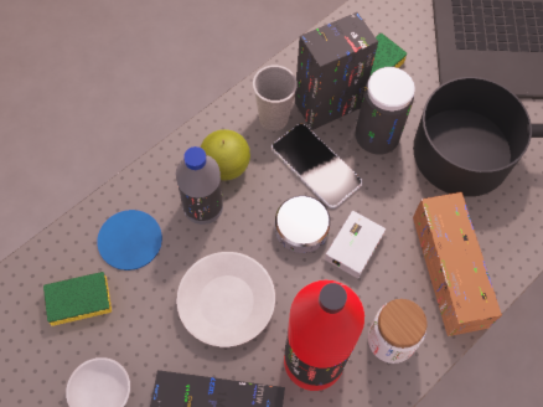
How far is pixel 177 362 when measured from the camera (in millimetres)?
1090

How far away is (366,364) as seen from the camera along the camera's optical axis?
109.2 centimetres

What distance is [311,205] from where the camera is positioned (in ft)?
3.789

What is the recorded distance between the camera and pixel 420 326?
1015 mm

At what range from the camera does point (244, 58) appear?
2.344 metres

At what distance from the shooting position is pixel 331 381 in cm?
104.0

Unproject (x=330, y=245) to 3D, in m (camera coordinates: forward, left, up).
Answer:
(1.166, -0.091, -0.064)

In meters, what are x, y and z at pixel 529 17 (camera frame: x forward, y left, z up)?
(1.337, -0.467, 0.335)

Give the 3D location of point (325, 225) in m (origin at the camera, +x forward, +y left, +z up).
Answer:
(1.142, -0.082, -0.033)

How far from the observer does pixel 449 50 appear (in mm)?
1305

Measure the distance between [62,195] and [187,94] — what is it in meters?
0.474

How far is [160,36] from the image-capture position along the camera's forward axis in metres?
2.372

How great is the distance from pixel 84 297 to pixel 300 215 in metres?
0.337

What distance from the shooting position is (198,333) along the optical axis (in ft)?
3.573
